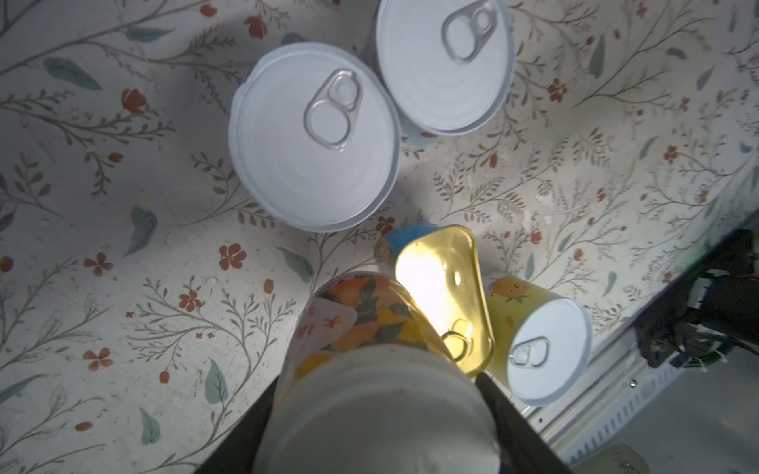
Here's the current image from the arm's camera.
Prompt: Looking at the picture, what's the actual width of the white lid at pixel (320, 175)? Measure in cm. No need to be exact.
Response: About 7 cm across.

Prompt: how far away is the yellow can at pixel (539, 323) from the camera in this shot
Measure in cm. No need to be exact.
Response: 18 cm or so.

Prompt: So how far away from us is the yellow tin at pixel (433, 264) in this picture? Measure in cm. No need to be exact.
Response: Its depth is about 16 cm.

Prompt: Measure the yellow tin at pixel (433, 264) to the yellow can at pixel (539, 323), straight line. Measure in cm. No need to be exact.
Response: I'd say 8 cm.

